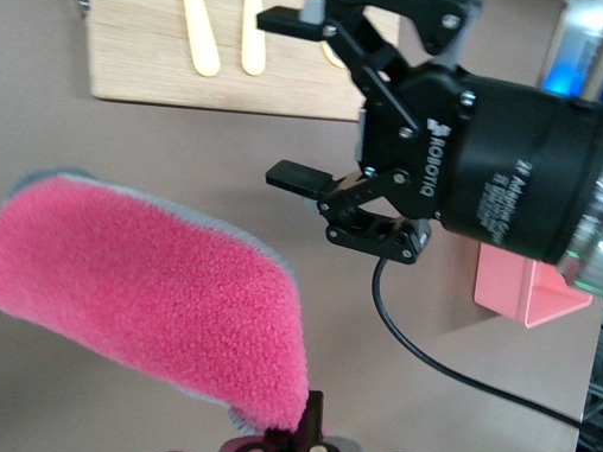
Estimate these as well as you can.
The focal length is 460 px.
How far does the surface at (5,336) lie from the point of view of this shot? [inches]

14.5 inches.

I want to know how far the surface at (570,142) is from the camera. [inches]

7.9 inches.

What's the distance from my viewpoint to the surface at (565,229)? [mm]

206 millimeters.

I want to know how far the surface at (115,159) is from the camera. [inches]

15.5 inches.

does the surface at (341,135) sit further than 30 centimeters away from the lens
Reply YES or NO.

YES.

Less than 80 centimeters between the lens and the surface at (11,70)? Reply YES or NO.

YES.

